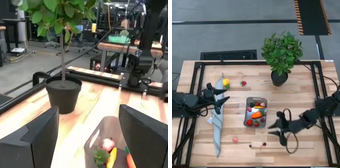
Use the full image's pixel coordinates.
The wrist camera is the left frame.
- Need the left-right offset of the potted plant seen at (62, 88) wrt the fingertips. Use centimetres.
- Left 4.9 cm
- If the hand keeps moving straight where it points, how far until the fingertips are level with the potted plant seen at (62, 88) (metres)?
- About 0.342 m
